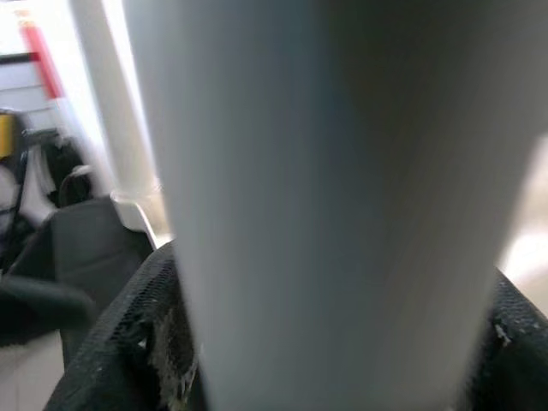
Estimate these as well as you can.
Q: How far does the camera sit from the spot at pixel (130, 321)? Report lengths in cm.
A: ~6.0 cm.
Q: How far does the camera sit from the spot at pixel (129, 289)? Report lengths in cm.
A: ~6.6 cm.
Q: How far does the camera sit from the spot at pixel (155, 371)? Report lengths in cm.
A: ~6.1 cm.
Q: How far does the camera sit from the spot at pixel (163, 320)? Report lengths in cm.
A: ~6.3 cm.
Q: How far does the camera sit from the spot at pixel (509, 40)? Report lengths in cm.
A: ~4.5 cm.
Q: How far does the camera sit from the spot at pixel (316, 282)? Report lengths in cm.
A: ~5.4 cm.
